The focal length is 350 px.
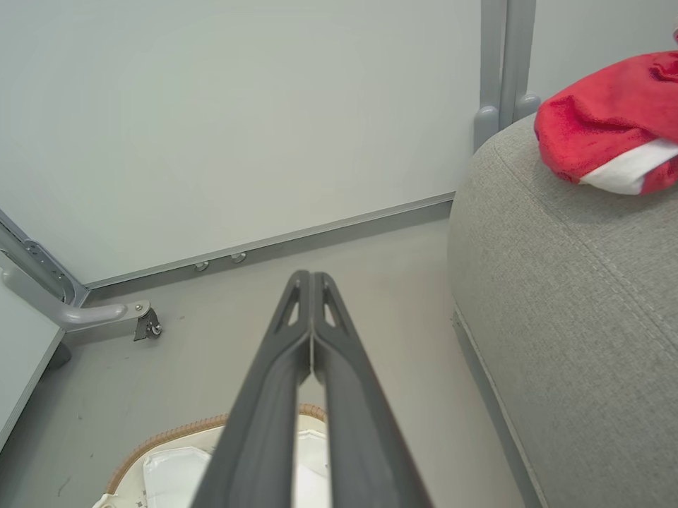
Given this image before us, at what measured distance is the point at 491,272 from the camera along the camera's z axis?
32.7cm

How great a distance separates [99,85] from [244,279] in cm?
44.6

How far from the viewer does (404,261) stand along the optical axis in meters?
0.690

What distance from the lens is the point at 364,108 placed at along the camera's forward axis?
1.874 ft

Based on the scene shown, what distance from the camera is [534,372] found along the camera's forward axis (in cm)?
27.8

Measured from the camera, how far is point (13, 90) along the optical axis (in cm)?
46.9

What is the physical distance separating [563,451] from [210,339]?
1.861ft

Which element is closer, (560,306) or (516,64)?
(560,306)

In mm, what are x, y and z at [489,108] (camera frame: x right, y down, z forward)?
(243, -237, 590)

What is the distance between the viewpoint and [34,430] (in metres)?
0.581

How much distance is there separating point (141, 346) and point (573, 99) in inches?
30.23

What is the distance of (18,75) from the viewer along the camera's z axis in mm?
457

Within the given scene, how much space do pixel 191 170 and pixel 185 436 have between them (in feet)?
1.415

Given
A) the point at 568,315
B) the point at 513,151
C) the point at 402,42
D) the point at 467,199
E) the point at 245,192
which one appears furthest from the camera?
the point at 245,192

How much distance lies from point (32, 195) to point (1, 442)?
43.6 centimetres

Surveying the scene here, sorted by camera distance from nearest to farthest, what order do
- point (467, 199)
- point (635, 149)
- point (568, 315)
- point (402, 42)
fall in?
point (635, 149) < point (568, 315) < point (467, 199) < point (402, 42)

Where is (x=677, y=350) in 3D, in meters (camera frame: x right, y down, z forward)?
(0.166, 0.047, 0.183)

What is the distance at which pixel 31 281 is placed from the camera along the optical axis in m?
0.585

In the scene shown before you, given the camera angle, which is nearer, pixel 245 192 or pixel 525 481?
pixel 525 481

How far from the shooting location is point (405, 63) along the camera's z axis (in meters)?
0.535

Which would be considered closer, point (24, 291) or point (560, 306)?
point (560, 306)

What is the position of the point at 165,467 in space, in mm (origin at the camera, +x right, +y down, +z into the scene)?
(-202, 251, 384)

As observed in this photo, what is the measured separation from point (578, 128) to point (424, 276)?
43.0 cm
